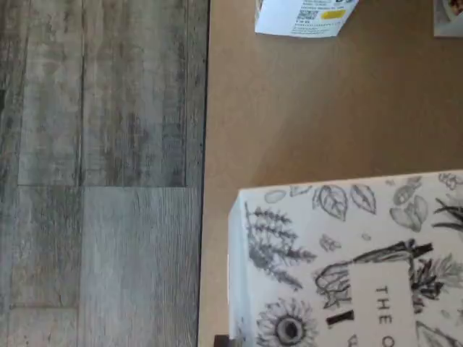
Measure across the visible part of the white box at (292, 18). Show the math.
Real size ~ 5.8 cm
Opposite edges: (255, 18), (346, 18)
Size in pixels = 346 - 255 = 91 px
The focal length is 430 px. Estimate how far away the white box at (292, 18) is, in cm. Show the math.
Depth = focal length * real size / size in pixels = 430 * 5.8 / 91 = 27.4 cm
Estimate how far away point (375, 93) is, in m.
0.305
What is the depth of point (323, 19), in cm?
27.7
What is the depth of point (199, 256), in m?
0.356
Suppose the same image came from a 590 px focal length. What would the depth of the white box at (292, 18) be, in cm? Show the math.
Depth = focal length * real size / size in pixels = 590 * 5.8 / 91 = 37.6 cm
